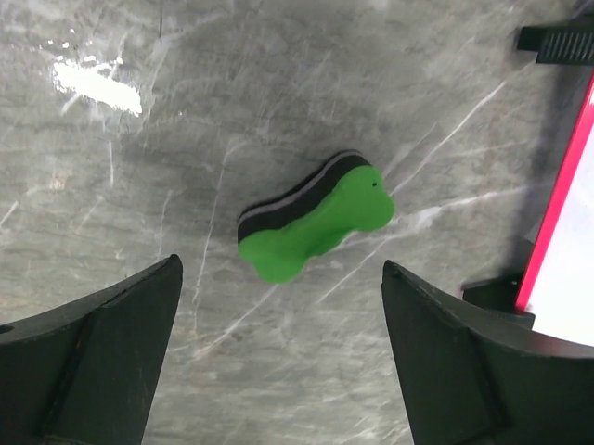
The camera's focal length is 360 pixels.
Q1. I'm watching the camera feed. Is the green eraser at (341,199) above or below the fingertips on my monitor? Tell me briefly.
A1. The green eraser at (341,199) appears above the fingertips in the image.

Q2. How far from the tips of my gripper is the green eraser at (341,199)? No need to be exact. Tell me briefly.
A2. I estimate 41 mm.

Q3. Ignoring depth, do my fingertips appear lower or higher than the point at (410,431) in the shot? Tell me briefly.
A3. The fingertips are higher in the shot.

